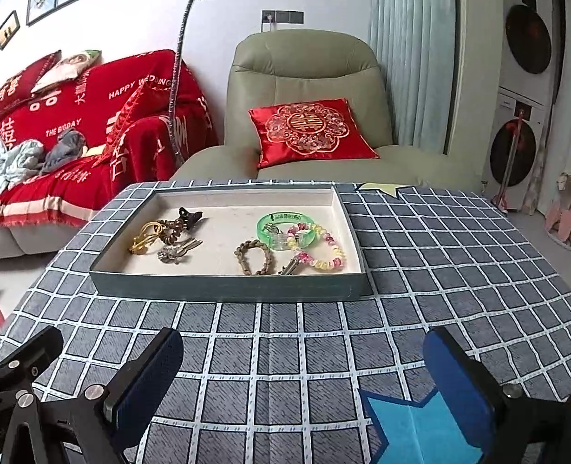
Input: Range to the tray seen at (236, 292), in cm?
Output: Maybe 26.0 centimetres.
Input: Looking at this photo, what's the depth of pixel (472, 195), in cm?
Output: Around 50.5 centimetres.
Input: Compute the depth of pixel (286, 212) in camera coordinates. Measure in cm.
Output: About 38.8 centimetres.
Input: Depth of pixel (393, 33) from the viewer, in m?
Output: Somewhere near 1.136 metres.
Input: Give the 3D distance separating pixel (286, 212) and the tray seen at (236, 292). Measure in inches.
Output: Around 6.3 inches.
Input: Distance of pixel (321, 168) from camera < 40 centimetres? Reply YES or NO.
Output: NO
